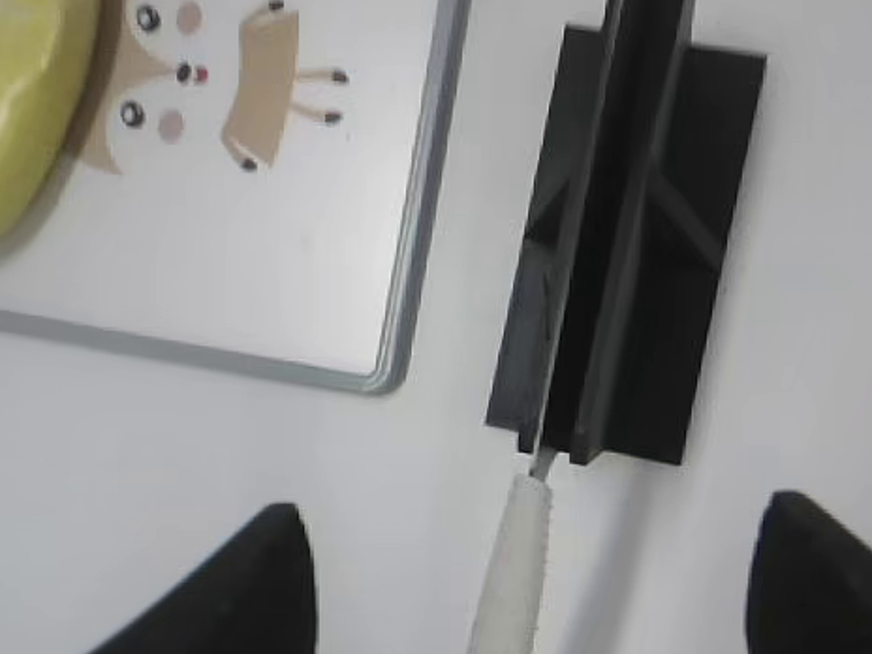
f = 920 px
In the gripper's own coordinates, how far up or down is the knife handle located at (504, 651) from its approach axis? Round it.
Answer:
Down 3 inches.
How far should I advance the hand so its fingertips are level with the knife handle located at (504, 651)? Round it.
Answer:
3 inches.
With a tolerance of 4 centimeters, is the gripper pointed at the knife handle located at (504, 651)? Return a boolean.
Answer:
False
